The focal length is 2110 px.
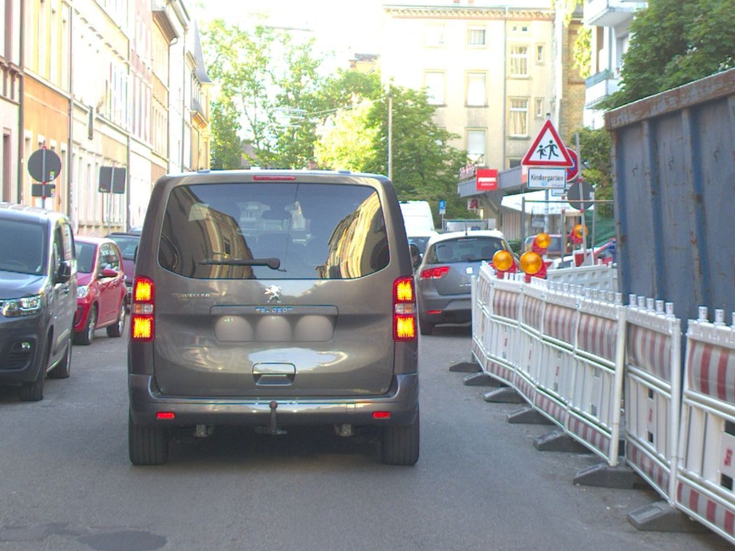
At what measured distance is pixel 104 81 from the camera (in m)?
61.5

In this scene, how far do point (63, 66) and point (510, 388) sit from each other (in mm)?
32568

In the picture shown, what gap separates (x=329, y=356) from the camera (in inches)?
495

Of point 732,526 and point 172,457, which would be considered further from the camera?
point 172,457

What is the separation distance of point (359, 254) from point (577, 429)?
3467mm

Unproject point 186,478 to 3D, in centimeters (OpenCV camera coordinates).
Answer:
(-109, 122, 1278)

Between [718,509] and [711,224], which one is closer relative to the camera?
[718,509]

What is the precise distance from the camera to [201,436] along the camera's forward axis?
42.5ft

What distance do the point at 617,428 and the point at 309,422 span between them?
7.43ft

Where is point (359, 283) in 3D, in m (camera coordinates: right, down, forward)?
(-0.05, 0.05, 12.53)

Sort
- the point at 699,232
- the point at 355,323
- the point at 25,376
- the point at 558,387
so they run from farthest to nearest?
the point at 25,376, the point at 558,387, the point at 355,323, the point at 699,232

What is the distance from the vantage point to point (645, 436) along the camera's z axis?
13.1 meters

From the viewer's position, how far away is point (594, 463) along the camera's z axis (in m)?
14.3

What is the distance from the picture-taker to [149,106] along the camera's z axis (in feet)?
253

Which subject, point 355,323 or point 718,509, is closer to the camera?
point 718,509

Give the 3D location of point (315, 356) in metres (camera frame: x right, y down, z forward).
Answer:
(-0.31, 0.48, 12.56)

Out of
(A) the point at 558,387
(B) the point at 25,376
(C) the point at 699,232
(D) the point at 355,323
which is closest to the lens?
(C) the point at 699,232

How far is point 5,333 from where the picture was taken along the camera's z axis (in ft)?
61.6

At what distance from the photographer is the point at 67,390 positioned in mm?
20464

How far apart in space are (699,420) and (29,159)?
118ft

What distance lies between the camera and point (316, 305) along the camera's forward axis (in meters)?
12.5

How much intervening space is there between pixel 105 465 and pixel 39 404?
5.29 meters

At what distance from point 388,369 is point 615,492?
1548mm
